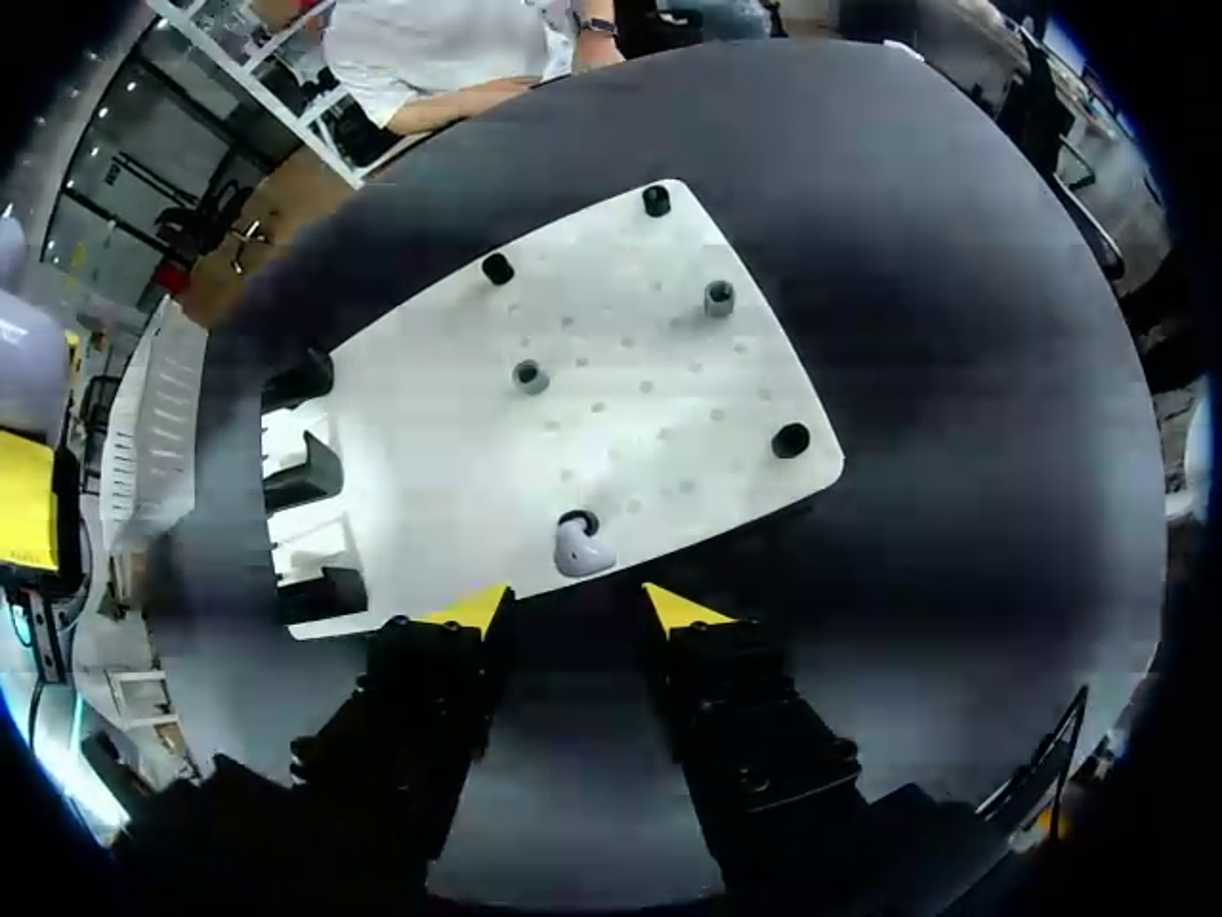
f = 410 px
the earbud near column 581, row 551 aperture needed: 14 millimeters
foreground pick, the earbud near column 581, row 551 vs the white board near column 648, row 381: the earbud
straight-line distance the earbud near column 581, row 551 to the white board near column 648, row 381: 69 millimeters
